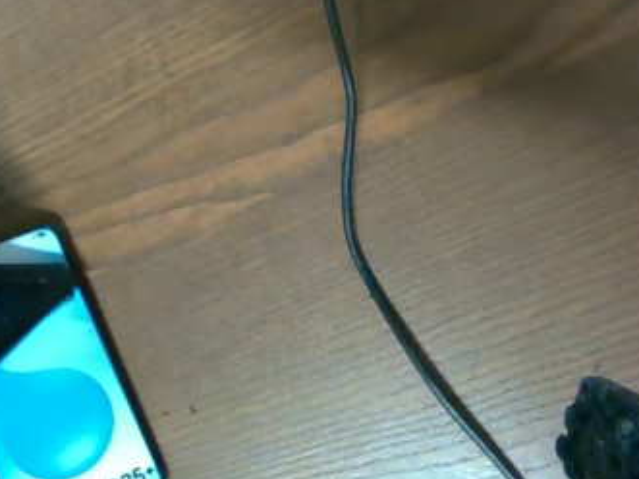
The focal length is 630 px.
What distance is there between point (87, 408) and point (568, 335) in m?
0.237

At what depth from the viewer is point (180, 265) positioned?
12.83 inches

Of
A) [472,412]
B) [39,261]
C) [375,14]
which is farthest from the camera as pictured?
[39,261]

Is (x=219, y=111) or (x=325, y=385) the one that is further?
(x=219, y=111)

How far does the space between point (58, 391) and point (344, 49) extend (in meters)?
0.235

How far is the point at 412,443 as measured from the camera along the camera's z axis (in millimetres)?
296

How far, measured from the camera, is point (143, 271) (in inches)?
13.02

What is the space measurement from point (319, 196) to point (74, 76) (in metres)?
0.164

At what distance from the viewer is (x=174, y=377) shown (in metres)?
0.323

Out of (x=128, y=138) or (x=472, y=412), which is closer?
(x=472, y=412)

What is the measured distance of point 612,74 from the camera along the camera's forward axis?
288mm

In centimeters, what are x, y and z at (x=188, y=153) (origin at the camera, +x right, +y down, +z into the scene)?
(-7.1, -4.6, 32.9)

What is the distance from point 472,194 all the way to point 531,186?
25 mm

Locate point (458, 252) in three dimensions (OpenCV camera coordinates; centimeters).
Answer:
(6.2, 0.6, 29.6)

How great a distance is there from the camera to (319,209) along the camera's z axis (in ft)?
1.024

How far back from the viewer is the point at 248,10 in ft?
1.073

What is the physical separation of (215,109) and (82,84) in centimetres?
8.7

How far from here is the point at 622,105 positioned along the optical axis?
28.6cm

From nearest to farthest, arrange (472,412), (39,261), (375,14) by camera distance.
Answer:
1. (472,412)
2. (375,14)
3. (39,261)

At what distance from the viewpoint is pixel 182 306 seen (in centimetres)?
32.5

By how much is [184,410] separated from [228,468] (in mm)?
37

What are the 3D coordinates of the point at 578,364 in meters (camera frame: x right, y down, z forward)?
(0.108, 0.053, 0.283)

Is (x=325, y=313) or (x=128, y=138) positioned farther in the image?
(x=128, y=138)
